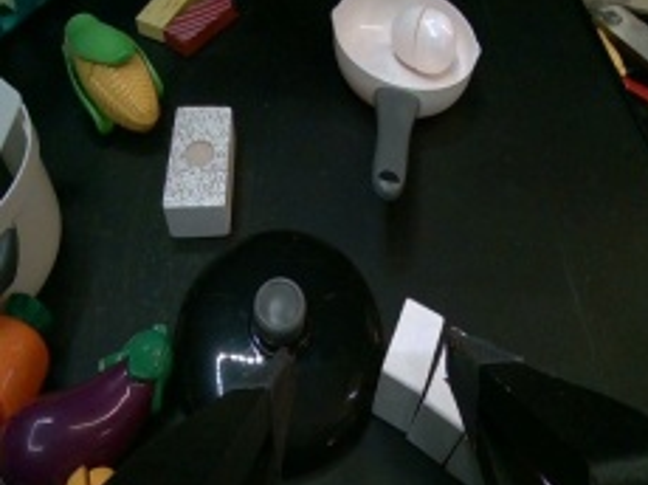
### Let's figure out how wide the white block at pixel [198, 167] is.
about 3.9cm

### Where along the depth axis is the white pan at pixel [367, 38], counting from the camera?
about 37.9cm

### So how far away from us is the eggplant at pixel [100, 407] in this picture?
about 18.6cm

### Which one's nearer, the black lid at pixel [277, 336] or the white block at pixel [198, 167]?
the black lid

